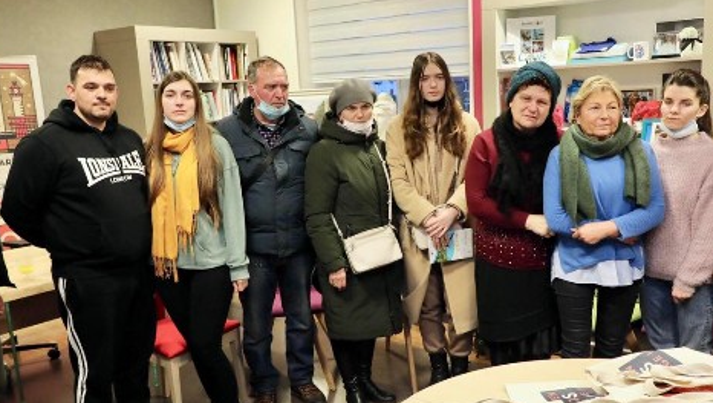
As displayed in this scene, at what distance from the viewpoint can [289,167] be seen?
2772 millimetres

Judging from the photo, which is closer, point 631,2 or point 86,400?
point 86,400

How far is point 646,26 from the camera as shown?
13.1 ft

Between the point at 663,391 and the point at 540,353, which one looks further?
the point at 540,353

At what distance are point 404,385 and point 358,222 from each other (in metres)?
1.01

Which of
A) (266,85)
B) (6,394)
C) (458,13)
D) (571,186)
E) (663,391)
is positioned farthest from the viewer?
(458,13)

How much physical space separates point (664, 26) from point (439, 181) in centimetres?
205

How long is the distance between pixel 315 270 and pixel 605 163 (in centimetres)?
129

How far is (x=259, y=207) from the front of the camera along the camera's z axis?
2.74 metres

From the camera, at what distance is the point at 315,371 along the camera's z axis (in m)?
3.52

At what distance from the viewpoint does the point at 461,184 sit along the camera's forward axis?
279 centimetres

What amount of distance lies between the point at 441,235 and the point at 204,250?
93 cm

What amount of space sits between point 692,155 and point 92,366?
2.23 m

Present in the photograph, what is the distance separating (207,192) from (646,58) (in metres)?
2.63

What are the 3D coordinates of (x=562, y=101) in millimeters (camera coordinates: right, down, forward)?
(1296, -625, 4251)

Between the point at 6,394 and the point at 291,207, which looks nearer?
the point at 291,207

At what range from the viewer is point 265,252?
2.77m

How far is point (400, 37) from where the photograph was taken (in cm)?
524

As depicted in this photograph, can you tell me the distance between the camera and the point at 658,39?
3.82 meters

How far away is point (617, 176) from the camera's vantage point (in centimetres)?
228

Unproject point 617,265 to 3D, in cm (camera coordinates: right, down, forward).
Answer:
(90, 22, 230)

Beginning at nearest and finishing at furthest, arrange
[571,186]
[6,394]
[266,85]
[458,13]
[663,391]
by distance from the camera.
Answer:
1. [663,391]
2. [571,186]
3. [266,85]
4. [6,394]
5. [458,13]

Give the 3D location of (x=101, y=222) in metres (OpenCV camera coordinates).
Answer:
(-0.87, 0.07, 2.37)
